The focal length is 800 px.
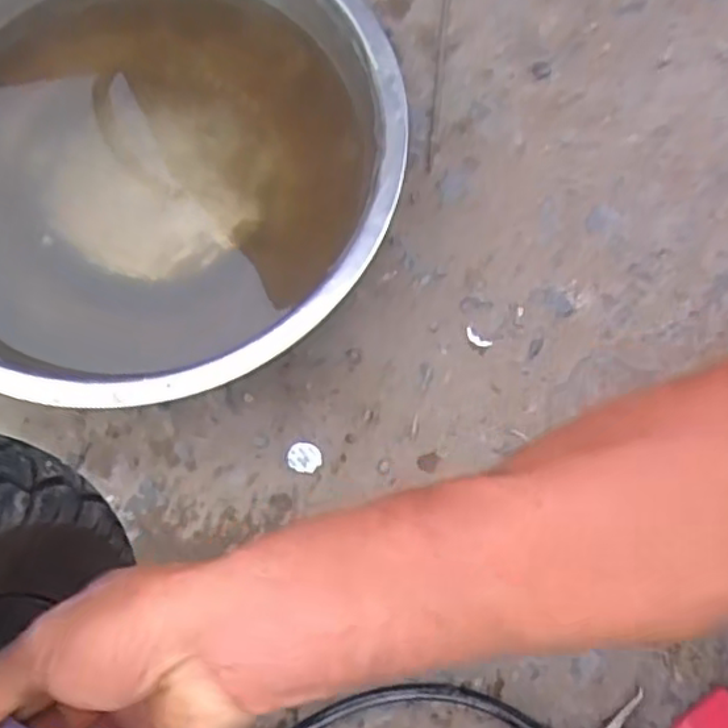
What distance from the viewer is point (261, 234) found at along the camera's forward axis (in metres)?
0.601

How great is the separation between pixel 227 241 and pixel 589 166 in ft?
0.954

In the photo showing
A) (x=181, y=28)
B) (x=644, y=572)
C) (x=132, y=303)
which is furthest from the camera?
(x=181, y=28)

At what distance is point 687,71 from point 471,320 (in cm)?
29.2

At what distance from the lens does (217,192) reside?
611 millimetres

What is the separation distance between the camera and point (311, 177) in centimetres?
59.7

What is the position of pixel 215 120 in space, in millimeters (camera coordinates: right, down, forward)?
(-115, -189, 637)

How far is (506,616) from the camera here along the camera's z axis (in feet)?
0.901

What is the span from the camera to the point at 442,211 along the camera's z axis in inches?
24.75

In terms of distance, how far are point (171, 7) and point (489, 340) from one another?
1.182ft

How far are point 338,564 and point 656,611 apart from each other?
113 millimetres

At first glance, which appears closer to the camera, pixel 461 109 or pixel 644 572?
pixel 644 572

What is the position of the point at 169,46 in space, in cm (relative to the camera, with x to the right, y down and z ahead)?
(-15.4, -25.1, 65.3)

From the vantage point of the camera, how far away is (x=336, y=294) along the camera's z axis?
50.8cm

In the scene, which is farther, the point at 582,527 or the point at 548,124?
the point at 548,124

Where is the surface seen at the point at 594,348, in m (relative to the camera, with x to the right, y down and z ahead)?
(0.170, -0.011, 0.580)

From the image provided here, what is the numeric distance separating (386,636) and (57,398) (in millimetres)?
308

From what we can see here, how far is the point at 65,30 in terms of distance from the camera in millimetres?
648

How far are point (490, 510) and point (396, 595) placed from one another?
0.148 feet

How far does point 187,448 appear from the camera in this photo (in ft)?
1.924

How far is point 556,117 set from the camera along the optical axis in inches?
25.92

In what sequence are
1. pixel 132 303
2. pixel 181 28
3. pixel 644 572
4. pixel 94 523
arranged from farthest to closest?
pixel 181 28, pixel 132 303, pixel 94 523, pixel 644 572

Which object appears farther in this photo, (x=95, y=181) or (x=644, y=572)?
(x=95, y=181)
